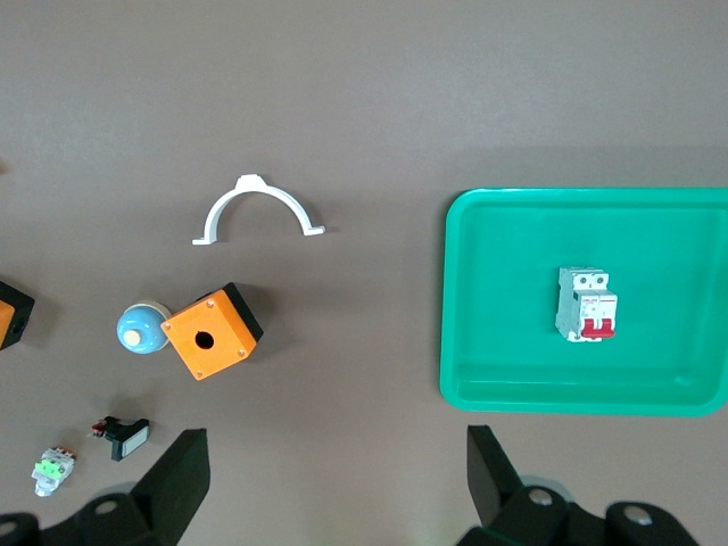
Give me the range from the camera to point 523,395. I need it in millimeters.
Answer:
523
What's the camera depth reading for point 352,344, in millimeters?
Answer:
540
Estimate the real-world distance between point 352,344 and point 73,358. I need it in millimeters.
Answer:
370
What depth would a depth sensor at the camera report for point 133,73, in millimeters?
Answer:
472
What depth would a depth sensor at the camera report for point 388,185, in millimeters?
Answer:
486
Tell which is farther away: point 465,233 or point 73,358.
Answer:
point 73,358
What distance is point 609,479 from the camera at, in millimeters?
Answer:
566
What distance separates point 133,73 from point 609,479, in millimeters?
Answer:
751
